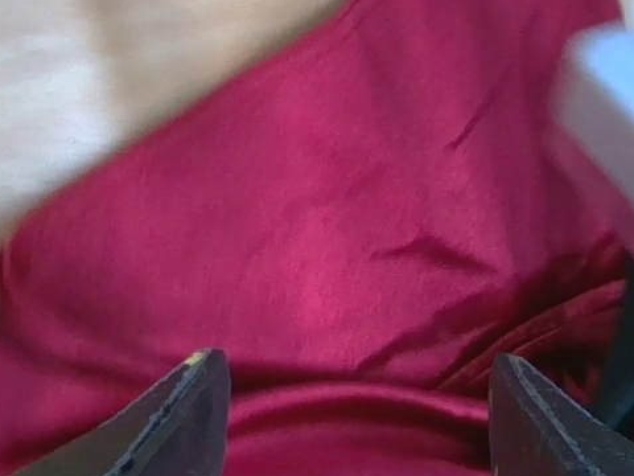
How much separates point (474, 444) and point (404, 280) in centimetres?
6.0

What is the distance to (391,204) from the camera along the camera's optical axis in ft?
0.803

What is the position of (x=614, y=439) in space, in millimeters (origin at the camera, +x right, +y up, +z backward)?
(37, -25, -103)

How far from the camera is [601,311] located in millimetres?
292

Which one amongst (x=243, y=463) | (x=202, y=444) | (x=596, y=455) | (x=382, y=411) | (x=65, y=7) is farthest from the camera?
(x=382, y=411)

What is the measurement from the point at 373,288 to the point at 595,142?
10.7 centimetres

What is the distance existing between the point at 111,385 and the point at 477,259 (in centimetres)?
12.1

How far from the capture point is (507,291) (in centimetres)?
27.5

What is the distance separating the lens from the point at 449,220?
0.258 metres

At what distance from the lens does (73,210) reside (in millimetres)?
193

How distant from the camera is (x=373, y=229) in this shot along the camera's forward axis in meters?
0.242

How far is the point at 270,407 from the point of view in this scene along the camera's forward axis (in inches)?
8.98

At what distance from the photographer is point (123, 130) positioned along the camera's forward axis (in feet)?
0.652

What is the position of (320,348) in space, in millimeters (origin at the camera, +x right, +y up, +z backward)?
(1, -31, -236)

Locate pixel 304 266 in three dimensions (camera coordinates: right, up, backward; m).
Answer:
(-0.003, -0.008, -0.230)

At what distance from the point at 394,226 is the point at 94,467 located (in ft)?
0.530

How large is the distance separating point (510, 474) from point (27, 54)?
0.429ft

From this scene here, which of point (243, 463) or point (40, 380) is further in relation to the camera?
point (243, 463)

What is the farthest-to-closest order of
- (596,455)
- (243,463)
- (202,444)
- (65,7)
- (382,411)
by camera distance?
(382,411), (243,463), (65,7), (202,444), (596,455)

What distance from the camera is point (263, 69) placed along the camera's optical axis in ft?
0.710

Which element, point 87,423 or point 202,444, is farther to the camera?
point 87,423

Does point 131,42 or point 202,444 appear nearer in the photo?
point 202,444

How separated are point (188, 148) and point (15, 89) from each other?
4.1 cm
